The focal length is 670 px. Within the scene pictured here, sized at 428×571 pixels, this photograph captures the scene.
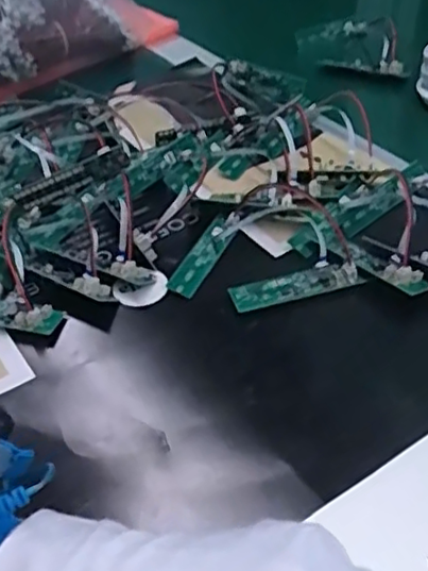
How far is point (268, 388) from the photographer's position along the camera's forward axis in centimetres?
34.5

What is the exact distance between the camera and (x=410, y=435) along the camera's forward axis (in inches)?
12.12

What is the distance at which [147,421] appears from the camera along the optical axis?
0.331 m

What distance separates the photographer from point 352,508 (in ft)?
0.927

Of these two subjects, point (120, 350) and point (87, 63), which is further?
point (87, 63)

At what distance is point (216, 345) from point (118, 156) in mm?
147

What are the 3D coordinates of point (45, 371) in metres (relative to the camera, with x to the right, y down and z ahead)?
(-0.092, 0.047, 0.363)

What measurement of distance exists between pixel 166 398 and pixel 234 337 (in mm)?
56

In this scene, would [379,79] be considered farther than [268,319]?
Yes

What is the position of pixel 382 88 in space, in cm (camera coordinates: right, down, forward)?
(16.0, -18.5, 64.7)

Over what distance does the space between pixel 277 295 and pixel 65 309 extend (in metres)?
0.125

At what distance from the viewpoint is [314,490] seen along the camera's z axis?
29.2 centimetres

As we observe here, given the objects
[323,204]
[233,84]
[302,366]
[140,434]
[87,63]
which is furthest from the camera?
[87,63]

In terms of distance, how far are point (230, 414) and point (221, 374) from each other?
0.026 metres

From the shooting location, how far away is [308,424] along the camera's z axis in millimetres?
327

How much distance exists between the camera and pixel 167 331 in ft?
1.257

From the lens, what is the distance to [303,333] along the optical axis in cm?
37.6

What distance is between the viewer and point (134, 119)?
55.6cm

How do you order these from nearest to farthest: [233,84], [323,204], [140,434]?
1. [140,434]
2. [323,204]
3. [233,84]

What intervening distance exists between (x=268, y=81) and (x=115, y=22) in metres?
0.177

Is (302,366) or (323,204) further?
(323,204)

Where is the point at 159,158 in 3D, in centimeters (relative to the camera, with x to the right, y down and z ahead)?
(-3.9, -9.1, 49.0)

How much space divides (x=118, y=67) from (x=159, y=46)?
0.171 ft
